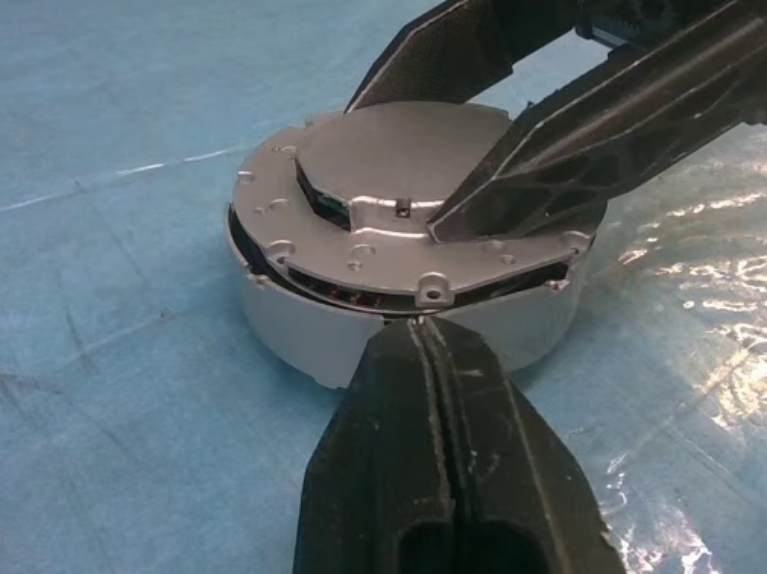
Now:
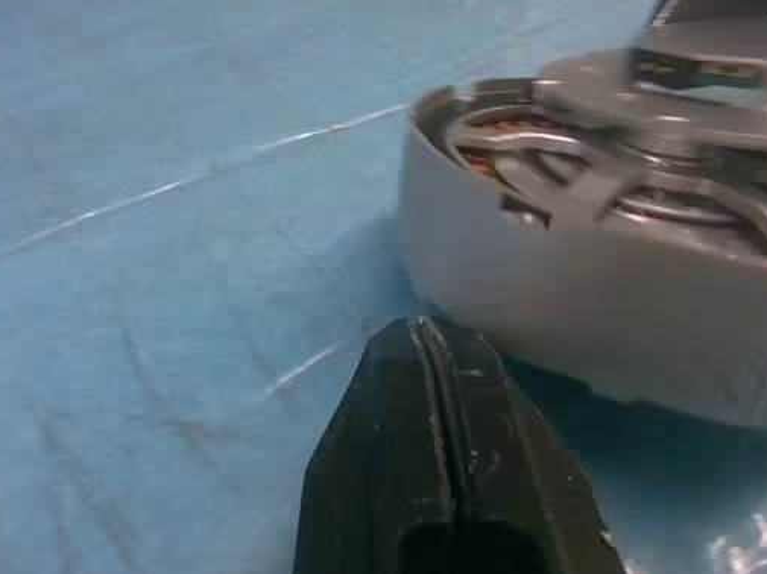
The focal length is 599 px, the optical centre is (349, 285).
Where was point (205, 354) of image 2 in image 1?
[32, 327]
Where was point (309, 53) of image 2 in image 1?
[183, 98]
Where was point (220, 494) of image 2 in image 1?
[17, 425]
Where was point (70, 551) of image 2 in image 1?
out of view
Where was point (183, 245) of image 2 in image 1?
[35, 245]
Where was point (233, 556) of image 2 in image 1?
[15, 467]
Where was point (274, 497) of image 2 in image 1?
[57, 428]
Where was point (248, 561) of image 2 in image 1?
[26, 470]
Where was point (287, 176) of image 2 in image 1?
[134, 197]
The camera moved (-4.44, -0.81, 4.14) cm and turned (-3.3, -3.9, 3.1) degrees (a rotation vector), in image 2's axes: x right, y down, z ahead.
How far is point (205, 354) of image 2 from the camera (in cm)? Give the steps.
Same point in image 1: (32, 327)
Lens distortion: small
With the camera's turn undone = (32, 327) rotated by (3.3, 3.9, -3.1) degrees = (85, 307)
Parallax in x = 85 - 205 = -120 px
Pixels from centre = 85 - 349 = -264 px
Depth = (focal length * move right - pixels from centre * move ahead) / parallax = (599 * (-4.44) - (-264) * 4.14) / (-120) = (-2659.56 - (-1092.96)) / (-120) = -1566.6 / (-120) = 13.1 cm
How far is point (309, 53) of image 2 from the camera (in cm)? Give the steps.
Same point in image 1: (183, 98)
Lens distortion: small
With the camera's turn undone = (183, 98) rotated by (3.3, 3.9, -3.1) degrees = (213, 71)
Parallax in x = 213 - 309 = -96 px
Pixels from centre = 213 - 349 = -136 px
Depth = (focal length * move right - pixels from centre * move ahead) / parallax = (599 * (-4.44) - (-136) * 4.14) / (-96) = (-2659.56 - (-563.04)) / (-96) = -2096.52 / (-96) = 21.8 cm
